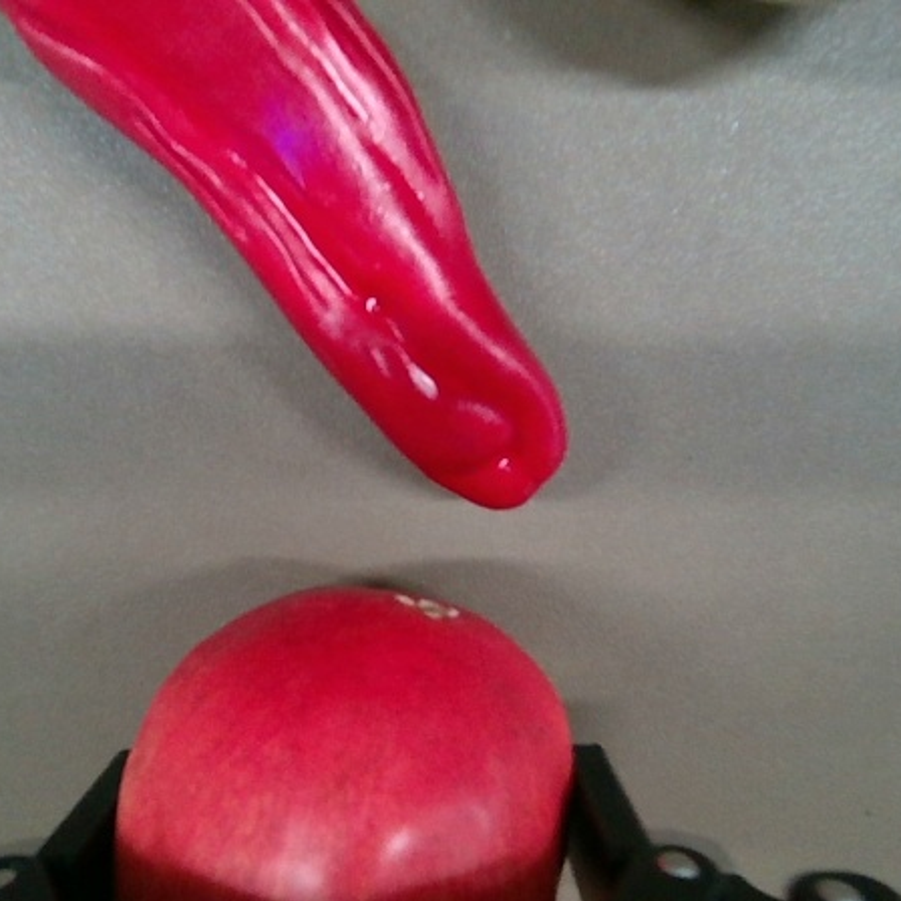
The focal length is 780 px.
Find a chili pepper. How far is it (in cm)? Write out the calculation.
Position in the image: (276, 105)
Edge pixels: (248, 258), (416, 103)
Size in the image = √((416 − 248)² + (258 − 103)²) = 229 px
True size ≈ 3.3 cm
Depth = focal length × true size / size in the image = 780 × 3.3 / 229 = 11.2 cm
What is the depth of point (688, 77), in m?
0.13
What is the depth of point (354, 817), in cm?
10.6
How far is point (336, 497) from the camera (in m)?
0.15
